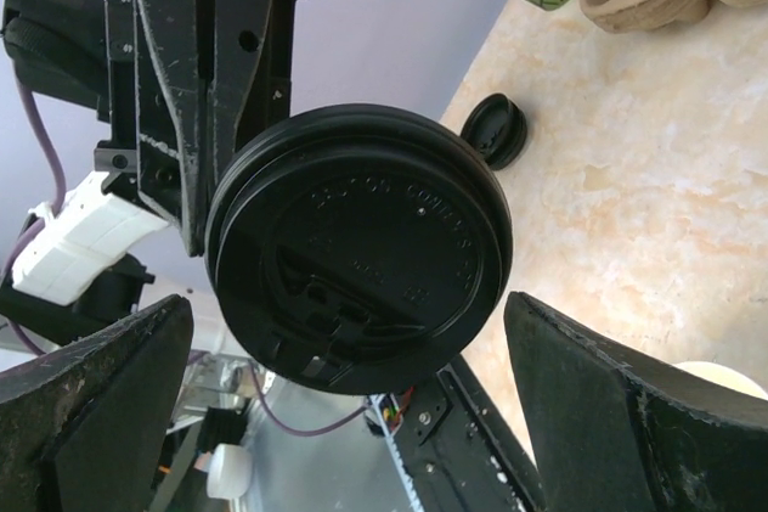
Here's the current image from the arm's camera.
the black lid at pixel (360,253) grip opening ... 8.0 centimeters
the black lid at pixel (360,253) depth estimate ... 13.9 centimeters
